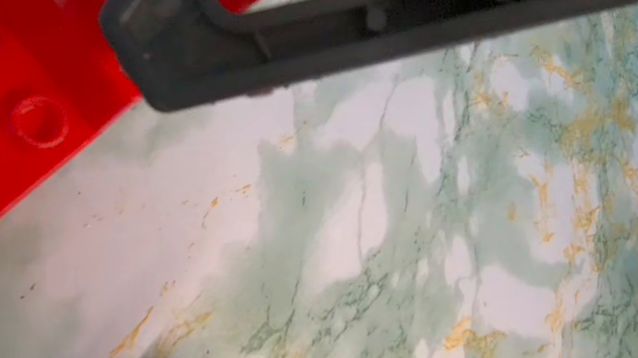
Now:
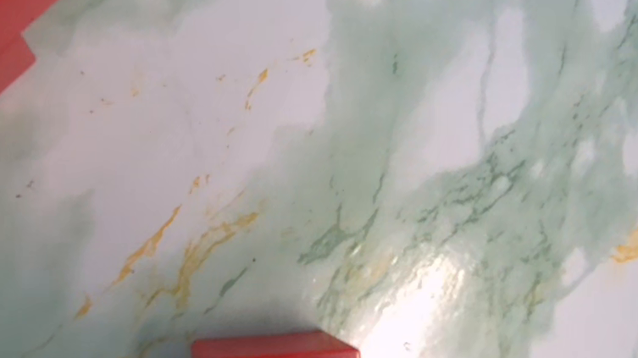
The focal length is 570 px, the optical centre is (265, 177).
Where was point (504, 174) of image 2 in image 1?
[375, 283]
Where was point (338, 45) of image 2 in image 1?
[265, 181]
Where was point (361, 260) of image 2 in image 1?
[284, 350]
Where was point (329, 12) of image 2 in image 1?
[258, 156]
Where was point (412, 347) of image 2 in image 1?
out of view
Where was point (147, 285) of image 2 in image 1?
out of view
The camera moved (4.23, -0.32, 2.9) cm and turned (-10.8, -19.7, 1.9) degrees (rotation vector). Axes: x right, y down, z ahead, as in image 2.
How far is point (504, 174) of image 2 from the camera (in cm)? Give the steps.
Same point in image 1: (375, 283)
Lens distortion: small, but non-square pixels can throw off triangulation
Depth ≈ 15.0 cm
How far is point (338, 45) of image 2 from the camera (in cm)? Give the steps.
Same point in image 1: (265, 181)
Lens distortion: small, but non-square pixels can throw off triangulation
Depth ≈ 13.8 cm
